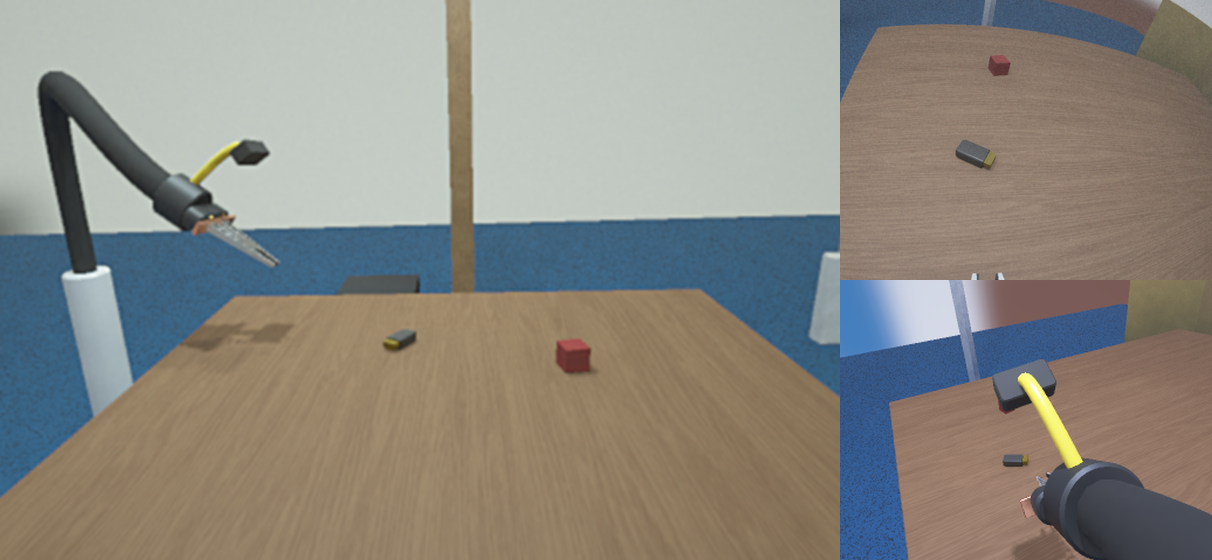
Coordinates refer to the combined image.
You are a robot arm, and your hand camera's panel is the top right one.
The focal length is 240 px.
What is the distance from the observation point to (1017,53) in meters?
0.583

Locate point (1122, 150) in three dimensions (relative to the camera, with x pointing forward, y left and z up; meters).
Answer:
(0.437, -0.188, -0.016)

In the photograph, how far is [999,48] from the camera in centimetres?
58.1

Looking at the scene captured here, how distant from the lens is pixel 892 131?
1.049ft

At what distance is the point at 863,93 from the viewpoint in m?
0.359

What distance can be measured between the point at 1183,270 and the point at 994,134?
39.6 cm

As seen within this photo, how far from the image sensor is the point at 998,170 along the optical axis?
0.326 metres

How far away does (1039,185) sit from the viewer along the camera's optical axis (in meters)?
0.328

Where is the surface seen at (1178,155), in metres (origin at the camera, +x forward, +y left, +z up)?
(0.505, -0.382, -0.023)

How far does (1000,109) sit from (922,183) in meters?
0.196

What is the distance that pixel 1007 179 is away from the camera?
320mm

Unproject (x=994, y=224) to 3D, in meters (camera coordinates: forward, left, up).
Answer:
(0.270, 0.036, -0.101)

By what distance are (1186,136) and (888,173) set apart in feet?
2.378

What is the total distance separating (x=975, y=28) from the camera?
65.1 cm

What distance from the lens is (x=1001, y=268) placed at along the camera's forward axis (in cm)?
23.6
